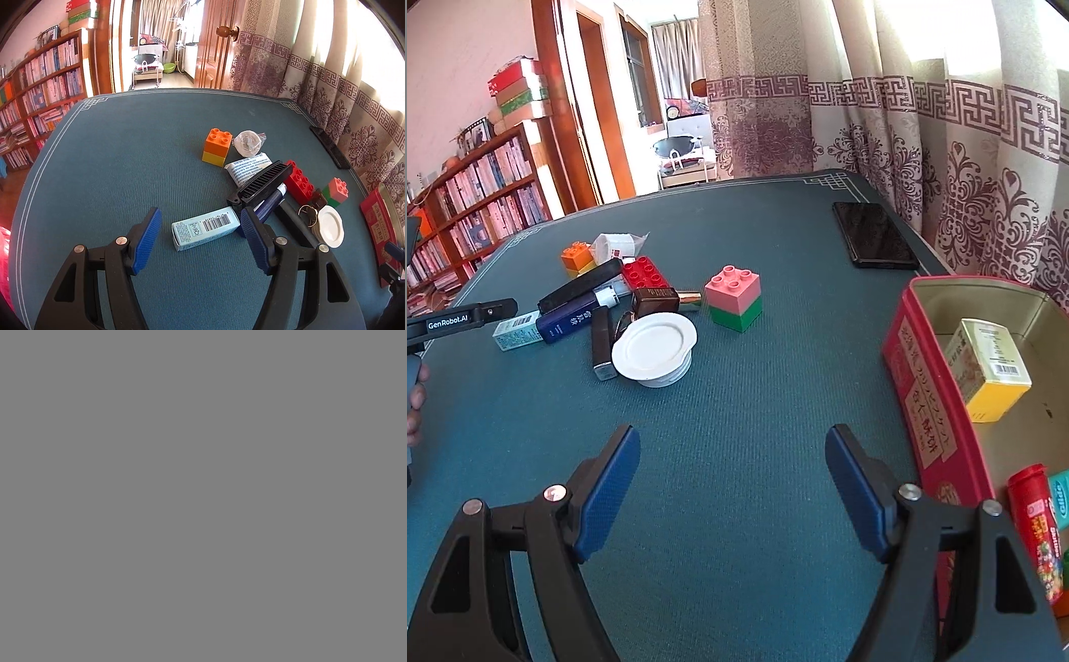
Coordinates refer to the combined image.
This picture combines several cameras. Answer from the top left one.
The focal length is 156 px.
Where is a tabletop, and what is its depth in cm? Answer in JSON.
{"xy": [106, 177], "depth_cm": 18.6}
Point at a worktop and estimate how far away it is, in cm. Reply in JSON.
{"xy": [114, 165], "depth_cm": 20.2}
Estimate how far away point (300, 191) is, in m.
0.186
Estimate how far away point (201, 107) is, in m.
0.342
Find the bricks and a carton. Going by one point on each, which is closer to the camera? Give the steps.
Bricks: pixel (217, 147), depth ≈ 20.2 cm
Carton: pixel (206, 228), depth ≈ 13.8 cm
Compare the depths: 13.8 < 20.2
Closer: carton
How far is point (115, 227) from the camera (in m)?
0.147
